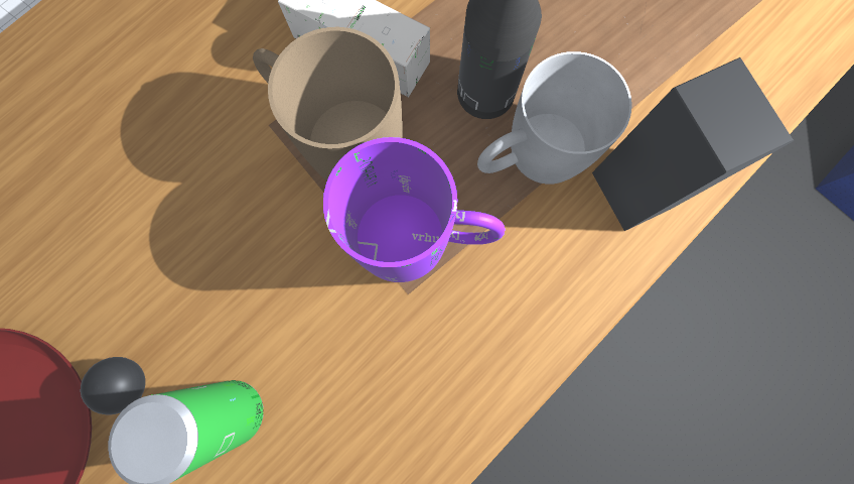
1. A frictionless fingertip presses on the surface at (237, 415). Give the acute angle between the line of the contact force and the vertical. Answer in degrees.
approximately 90°
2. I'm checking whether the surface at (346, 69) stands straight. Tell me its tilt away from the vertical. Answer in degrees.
approximately 2°
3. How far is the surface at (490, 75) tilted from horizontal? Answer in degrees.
approximately 90°
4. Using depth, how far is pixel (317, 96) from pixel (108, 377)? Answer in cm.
approximately 28.1 centimeters
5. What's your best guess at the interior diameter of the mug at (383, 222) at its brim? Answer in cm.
approximately 8.3 centimeters
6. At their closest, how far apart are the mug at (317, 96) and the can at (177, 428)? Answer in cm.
approximately 18.2 centimeters
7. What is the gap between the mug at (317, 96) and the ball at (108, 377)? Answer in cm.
approximately 21.5 centimeters
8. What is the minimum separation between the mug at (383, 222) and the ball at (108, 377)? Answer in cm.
approximately 19.6 centimeters
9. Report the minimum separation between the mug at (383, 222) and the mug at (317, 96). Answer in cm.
approximately 0.5 centimeters
